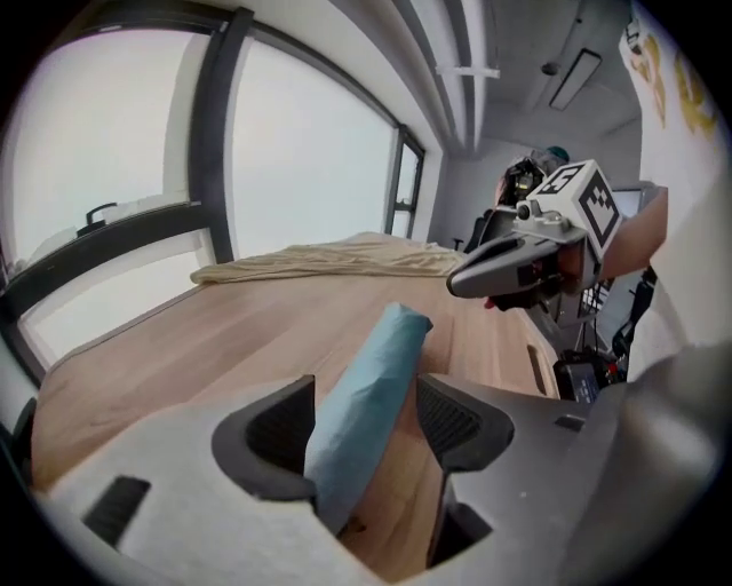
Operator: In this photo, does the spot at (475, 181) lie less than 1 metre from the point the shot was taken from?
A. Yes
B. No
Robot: B
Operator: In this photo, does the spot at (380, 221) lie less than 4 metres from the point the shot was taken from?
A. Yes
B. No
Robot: A
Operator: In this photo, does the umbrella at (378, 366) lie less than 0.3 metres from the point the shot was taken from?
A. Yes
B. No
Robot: A
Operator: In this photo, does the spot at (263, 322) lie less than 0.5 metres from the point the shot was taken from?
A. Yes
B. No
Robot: A
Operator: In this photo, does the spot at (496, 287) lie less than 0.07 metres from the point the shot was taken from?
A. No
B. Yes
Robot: A
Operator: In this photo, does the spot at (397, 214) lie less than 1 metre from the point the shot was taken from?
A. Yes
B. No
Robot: B
